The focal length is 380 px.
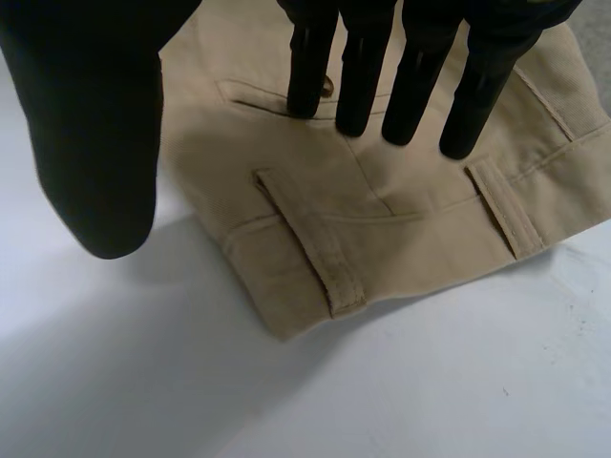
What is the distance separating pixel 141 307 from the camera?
5.79 inches

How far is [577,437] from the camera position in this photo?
6.61 inches

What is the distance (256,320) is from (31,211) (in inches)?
4.07

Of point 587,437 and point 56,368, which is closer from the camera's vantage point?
point 56,368

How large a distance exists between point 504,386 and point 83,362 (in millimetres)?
177

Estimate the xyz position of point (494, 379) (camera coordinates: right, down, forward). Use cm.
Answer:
(8.8, 7.0, 17.1)

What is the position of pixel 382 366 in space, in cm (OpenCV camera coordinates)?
(3.4, 6.0, 16.0)

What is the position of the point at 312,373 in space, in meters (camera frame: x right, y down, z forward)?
(0.004, 0.060, 0.152)

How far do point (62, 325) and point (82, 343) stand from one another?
1.0cm

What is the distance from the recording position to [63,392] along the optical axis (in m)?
0.128

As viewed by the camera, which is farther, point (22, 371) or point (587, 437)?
point (587, 437)

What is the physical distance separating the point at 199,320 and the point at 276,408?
0.045 metres

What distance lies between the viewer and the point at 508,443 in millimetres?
159

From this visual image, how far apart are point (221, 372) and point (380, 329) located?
7.1 centimetres

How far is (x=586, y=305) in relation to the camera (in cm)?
21.1

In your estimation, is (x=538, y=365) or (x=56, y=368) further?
(x=538, y=365)

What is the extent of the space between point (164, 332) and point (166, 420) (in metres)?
0.031

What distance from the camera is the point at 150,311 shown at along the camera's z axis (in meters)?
0.147

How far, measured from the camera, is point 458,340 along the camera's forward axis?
176mm

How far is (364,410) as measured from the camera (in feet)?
0.492

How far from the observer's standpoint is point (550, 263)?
22.1cm
